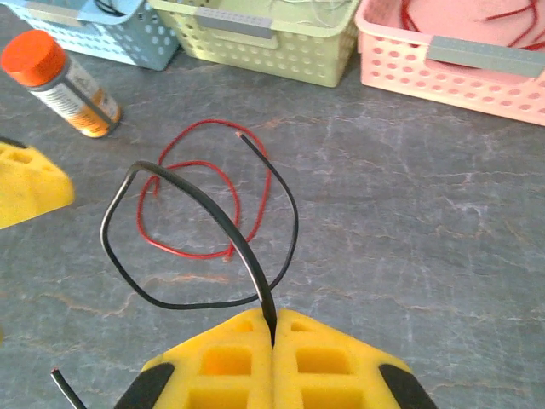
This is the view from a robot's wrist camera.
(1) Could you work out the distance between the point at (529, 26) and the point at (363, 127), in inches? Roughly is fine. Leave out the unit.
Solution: 8
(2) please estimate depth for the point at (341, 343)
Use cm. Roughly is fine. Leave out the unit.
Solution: 7
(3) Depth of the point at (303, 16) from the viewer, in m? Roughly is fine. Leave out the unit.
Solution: 0.40
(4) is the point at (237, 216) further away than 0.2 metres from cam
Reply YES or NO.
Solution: YES
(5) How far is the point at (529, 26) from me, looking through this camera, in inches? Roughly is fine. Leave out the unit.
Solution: 13
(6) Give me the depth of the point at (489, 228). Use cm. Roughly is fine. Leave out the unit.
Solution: 28
